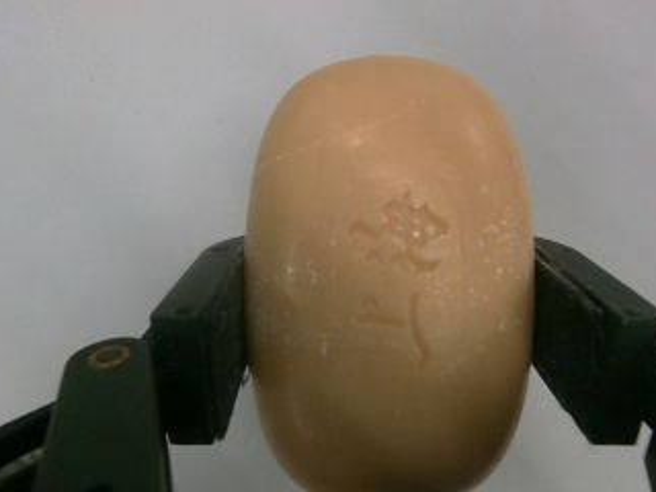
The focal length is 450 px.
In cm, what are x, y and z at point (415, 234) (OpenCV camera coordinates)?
(1.4, -0.2, 6.8)

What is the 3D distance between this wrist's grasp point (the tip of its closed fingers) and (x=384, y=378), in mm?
45

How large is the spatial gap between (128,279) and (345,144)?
3.93 inches

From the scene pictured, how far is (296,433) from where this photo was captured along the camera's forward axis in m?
0.076

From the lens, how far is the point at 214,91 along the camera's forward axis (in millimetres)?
146

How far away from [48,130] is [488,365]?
14.8 cm

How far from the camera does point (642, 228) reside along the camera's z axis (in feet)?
0.464

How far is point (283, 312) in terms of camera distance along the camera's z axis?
74 millimetres

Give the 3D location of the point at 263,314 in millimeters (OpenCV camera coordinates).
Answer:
(-11, 12, 77)

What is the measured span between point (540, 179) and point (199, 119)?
0.112m

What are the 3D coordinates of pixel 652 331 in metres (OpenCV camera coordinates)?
(0.048, 0.012, 0.063)

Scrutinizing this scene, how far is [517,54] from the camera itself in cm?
14.6

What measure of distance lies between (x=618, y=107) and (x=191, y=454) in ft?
0.583

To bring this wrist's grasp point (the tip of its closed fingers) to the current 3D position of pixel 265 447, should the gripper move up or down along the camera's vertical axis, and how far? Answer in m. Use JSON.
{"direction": "down", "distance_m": 0.056}

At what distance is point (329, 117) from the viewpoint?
2.89 inches

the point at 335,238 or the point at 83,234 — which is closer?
the point at 335,238

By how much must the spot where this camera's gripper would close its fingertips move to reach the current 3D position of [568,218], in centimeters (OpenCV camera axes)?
(6.5, -1.6, 3.0)

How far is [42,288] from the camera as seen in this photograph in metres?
0.142

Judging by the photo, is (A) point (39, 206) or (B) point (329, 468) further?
(A) point (39, 206)

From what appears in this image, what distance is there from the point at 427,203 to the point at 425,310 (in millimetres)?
17

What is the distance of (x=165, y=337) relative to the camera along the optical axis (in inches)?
2.61

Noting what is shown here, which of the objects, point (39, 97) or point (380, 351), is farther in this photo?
point (39, 97)

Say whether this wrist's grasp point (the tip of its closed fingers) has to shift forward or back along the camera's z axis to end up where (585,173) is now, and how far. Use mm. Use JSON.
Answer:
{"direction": "forward", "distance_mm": 31}

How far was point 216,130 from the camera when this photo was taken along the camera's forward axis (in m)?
0.145

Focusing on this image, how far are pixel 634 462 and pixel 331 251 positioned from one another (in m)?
0.135
